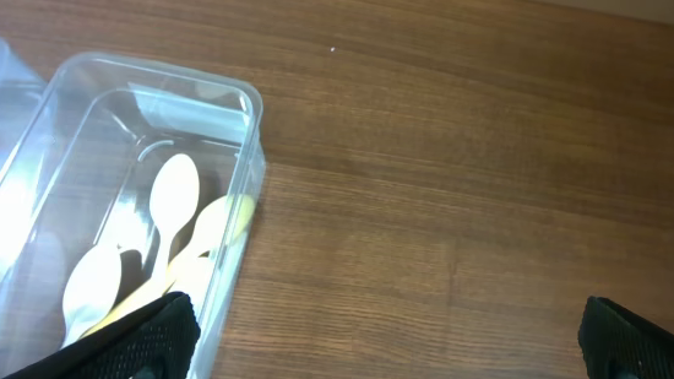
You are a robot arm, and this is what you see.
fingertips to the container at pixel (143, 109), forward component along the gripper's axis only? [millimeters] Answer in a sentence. The approach-axis offset between the TCP and the container at pixel (143, 109) is 229 mm.
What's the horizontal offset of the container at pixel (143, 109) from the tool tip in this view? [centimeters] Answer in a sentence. The side-to-side move that centers the gripper on the container at pixel (143, 109) is 19.4 cm to the left.
